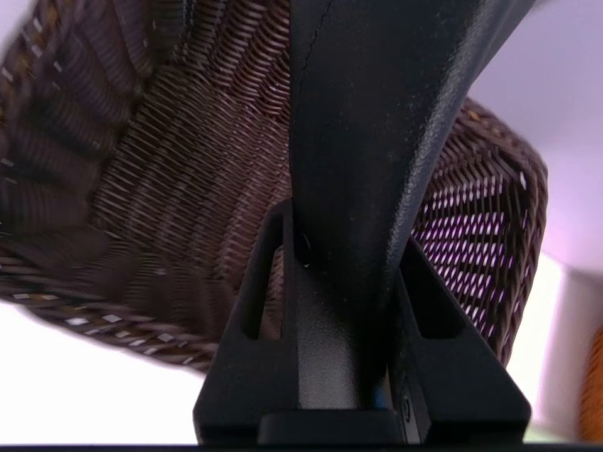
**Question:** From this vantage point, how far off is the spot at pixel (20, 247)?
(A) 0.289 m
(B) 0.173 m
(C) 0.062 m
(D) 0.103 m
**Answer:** B

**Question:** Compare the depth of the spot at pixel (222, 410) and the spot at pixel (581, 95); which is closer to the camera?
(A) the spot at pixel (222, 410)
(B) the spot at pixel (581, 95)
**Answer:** A

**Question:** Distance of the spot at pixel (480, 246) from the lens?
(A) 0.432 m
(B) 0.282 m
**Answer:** B

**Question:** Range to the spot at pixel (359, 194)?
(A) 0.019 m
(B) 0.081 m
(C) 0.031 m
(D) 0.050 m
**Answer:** B

